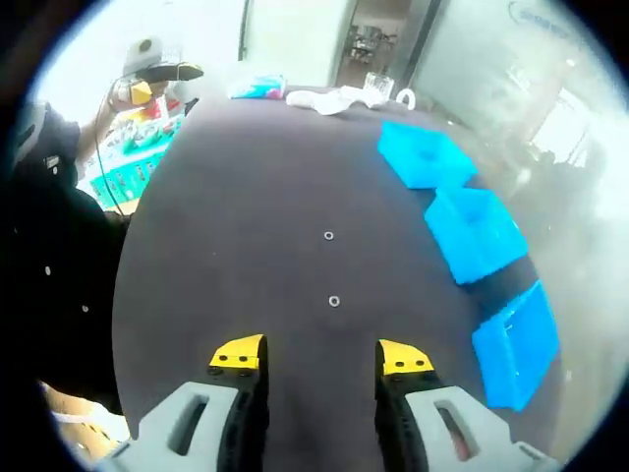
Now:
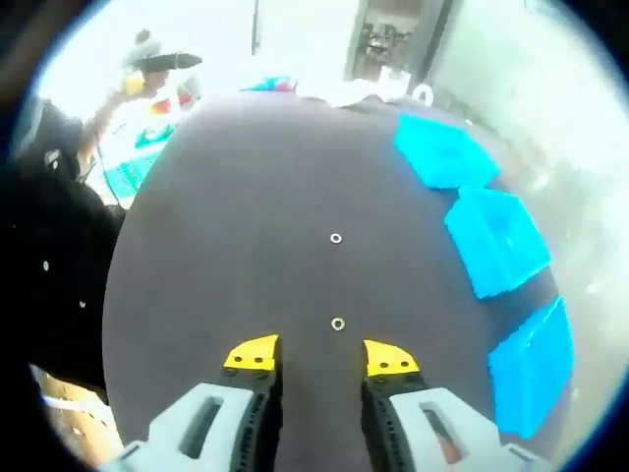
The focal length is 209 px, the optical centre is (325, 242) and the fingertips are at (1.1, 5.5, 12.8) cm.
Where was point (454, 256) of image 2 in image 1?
[435, 249]
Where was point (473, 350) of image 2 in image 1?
[457, 333]
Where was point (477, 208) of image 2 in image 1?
[454, 205]
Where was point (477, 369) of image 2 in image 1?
[461, 349]
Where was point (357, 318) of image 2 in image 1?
[348, 309]
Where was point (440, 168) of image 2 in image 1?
[420, 170]
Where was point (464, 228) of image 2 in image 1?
[443, 223]
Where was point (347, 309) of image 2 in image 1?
[339, 301]
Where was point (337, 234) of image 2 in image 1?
[330, 232]
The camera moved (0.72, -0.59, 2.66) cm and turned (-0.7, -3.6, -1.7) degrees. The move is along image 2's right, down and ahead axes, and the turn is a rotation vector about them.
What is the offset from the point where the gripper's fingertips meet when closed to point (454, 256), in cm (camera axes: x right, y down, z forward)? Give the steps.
In image 1: (435, 249)
Lens distortion: too large to triangulate
Estimated depth ≈ 20.4 cm
Right of the camera ≈ 14.6 cm
Down from the camera ≈ 1.6 cm
From the fingertips = (right, down, depth) - fingertips = (14.6, 1.6, 20.4) - (1.1, 5.5, 12.8) = (13.5, -3.9, 7.6) cm
Between the fingers? no
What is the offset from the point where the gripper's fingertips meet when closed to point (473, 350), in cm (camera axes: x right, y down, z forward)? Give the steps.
In image 1: (457, 333)
Lens distortion: too large to triangulate
Estimated depth ≈ 14.9 cm
Right of the camera ≈ 14.8 cm
Down from the camera ≈ 10.8 cm
From the fingertips = (right, down, depth) - fingertips = (14.8, 10.8, 14.9) - (1.1, 5.5, 12.8) = (13.7, 5.3, 2.1) cm
Between the fingers? no
